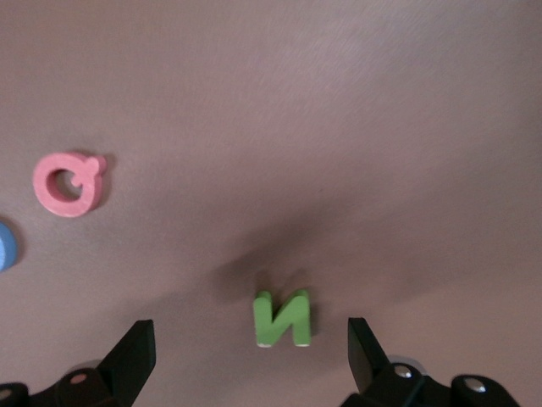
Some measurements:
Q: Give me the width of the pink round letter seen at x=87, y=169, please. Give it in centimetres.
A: About 3.3 centimetres, judging by the image.
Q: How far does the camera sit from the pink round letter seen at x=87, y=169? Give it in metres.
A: Close to 0.161 metres.
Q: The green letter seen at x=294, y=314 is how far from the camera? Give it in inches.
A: The camera is 6.8 inches from the green letter seen at x=294, y=314.
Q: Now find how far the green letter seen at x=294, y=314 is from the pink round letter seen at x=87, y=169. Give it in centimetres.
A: Around 12.8 centimetres, point to point.
